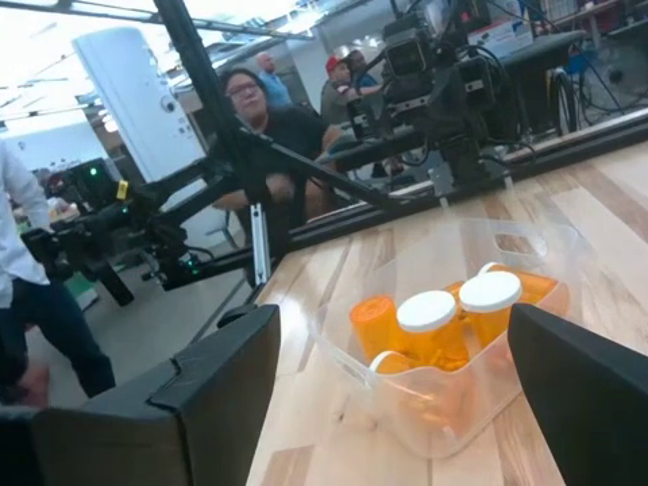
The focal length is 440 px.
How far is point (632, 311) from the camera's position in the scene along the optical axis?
330mm

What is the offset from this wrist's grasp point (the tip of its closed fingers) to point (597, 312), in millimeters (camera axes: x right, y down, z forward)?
(208, 38, 238)

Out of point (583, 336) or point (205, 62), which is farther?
point (205, 62)

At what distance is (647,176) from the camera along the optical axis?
52.6cm

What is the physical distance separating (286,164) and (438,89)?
1.146 feet

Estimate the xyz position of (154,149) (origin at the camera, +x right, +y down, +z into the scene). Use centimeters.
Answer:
(-139.7, -77.6, 374.3)

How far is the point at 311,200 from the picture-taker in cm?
83.5

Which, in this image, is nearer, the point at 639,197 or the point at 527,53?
the point at 639,197

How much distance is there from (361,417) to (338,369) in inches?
3.09

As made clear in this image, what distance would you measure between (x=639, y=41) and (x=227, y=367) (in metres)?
4.388

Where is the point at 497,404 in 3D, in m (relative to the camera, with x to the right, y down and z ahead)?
(0.122, 0.114, 0.299)

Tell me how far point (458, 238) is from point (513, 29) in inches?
43.09

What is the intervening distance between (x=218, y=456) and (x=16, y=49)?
181.41 inches

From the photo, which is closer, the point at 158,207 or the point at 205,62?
the point at 205,62

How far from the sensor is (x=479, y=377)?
280 mm

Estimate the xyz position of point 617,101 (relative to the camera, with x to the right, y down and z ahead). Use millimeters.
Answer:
(2317, -1116, 3297)

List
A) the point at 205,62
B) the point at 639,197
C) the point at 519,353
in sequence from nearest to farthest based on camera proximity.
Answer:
the point at 519,353, the point at 639,197, the point at 205,62

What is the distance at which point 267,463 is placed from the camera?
0.348 metres

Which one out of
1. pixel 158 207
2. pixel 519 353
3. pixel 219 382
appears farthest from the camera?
pixel 158 207

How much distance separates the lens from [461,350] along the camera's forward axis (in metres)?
0.309

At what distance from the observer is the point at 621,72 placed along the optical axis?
129.14 inches

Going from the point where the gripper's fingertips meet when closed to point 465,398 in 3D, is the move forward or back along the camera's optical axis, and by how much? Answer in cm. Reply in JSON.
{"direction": "forward", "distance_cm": 17.3}

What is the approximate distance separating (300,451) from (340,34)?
4641 mm

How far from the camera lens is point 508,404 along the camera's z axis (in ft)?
0.991

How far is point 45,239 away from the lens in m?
0.753

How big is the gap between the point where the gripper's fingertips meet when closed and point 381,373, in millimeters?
213

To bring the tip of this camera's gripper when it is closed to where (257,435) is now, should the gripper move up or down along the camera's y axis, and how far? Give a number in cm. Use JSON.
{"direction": "down", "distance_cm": 2.0}
